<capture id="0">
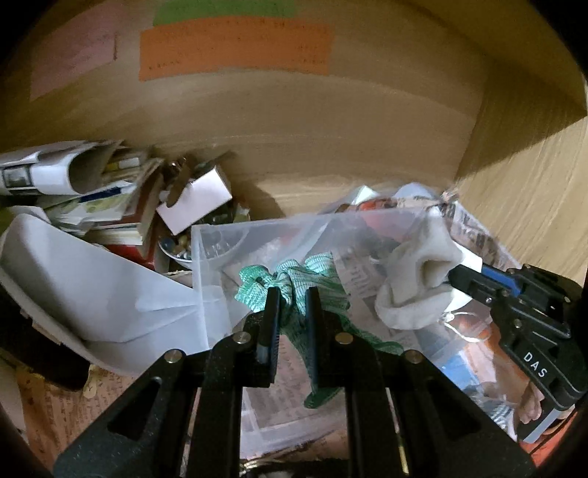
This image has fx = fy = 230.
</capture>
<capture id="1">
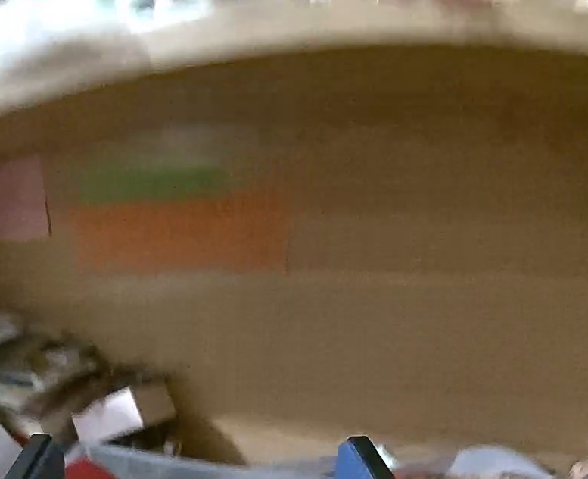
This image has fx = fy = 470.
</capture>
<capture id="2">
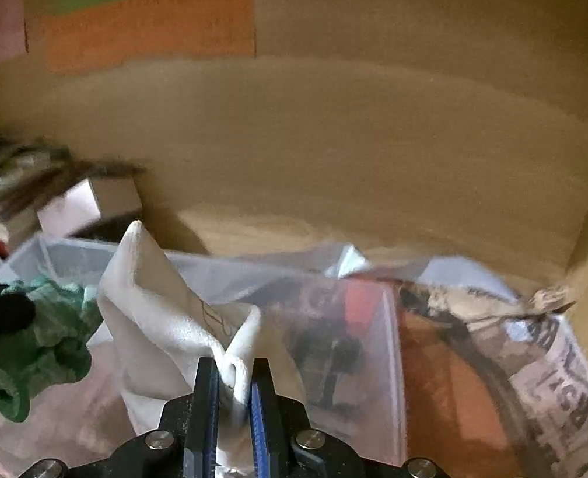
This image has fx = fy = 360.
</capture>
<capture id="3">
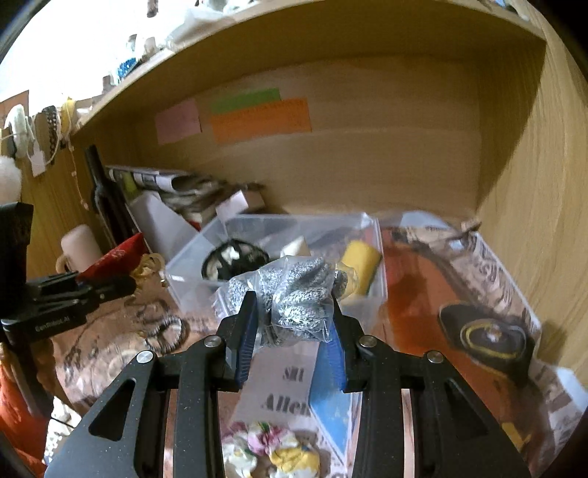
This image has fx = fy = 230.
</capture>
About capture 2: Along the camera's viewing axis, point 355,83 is 25 centimetres out.
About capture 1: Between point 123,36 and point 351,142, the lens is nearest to point 123,36.
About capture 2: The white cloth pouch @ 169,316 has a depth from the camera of 12 centimetres.
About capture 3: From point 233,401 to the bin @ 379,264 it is 20 centimetres.
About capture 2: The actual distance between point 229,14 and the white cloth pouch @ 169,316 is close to 23 centimetres.
